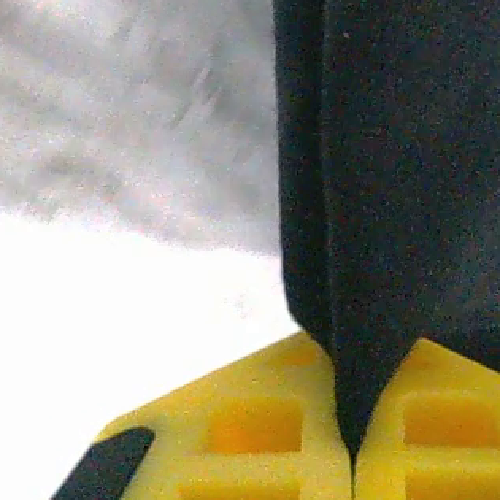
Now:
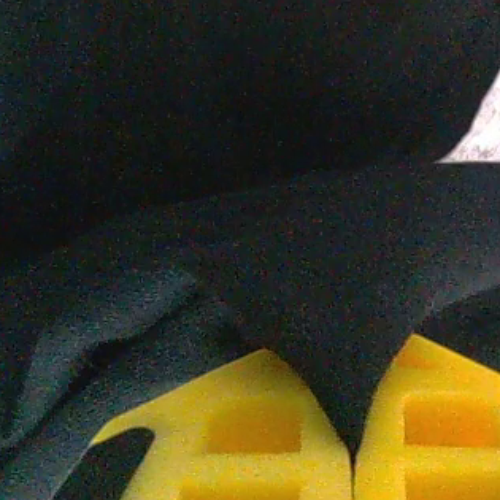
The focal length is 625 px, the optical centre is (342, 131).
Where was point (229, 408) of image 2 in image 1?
on the gripper
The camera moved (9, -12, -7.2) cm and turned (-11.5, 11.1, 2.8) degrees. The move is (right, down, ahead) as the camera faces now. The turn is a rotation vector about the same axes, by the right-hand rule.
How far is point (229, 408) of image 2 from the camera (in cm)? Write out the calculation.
Same point in image 1: it moves with the camera, so can't triangulate
Estimated depth ~ 7.0 cm
